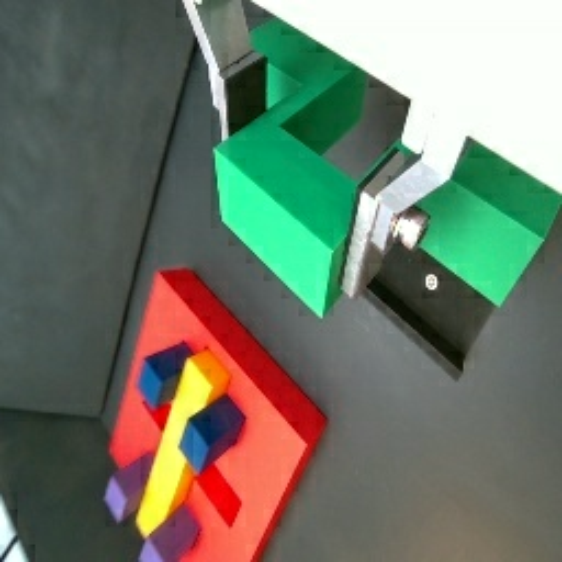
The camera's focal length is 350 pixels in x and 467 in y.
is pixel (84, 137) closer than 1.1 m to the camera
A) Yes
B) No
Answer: A) Yes
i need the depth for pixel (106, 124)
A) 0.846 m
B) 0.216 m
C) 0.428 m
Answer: C) 0.428 m
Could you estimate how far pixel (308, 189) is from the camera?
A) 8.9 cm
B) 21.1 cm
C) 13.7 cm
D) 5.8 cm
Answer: C) 13.7 cm
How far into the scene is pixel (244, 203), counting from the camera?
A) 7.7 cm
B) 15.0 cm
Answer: B) 15.0 cm
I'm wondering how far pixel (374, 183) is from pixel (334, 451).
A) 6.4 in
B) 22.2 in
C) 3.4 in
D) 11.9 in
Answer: D) 11.9 in
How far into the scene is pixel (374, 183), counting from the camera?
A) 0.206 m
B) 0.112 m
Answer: B) 0.112 m
